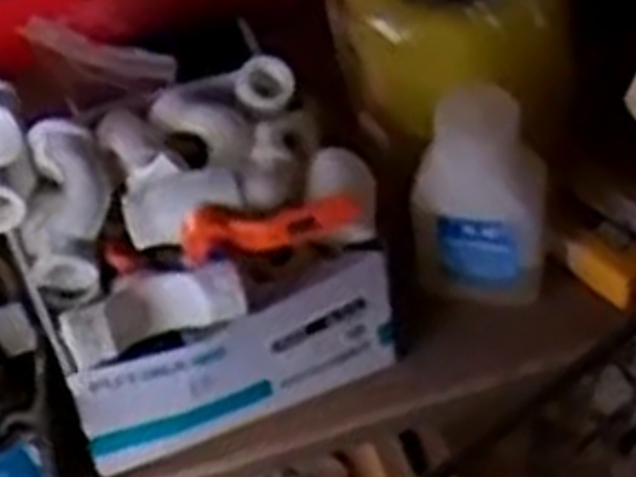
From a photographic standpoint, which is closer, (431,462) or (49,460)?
(49,460)

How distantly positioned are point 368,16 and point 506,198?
140mm

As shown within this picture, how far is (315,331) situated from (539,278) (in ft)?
0.554

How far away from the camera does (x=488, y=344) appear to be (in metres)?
1.057

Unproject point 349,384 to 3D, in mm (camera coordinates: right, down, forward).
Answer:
(20, 92, 1002)

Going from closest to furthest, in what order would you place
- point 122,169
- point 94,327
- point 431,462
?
point 94,327 < point 122,169 < point 431,462

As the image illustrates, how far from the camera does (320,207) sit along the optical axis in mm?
927

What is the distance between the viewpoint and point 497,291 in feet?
3.417

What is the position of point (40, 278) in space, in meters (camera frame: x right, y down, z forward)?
(-0.162, 0.024, 0.943)

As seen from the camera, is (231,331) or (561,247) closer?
(231,331)

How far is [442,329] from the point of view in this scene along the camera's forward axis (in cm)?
105.7

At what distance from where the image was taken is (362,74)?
40.41 inches

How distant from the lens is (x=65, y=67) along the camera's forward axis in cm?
109.3

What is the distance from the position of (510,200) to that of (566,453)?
40.0 cm

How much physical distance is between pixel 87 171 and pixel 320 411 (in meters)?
0.206

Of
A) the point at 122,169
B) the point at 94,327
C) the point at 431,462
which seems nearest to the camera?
the point at 94,327

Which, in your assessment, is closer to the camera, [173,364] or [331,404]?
[173,364]

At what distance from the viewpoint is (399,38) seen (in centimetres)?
96.4

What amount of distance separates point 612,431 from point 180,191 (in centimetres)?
57.6

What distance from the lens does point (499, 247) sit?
994 millimetres

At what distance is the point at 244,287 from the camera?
35.55 inches

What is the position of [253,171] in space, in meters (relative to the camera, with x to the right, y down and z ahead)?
(-0.037, -0.039, 0.939)

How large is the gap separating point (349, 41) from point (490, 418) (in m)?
0.330
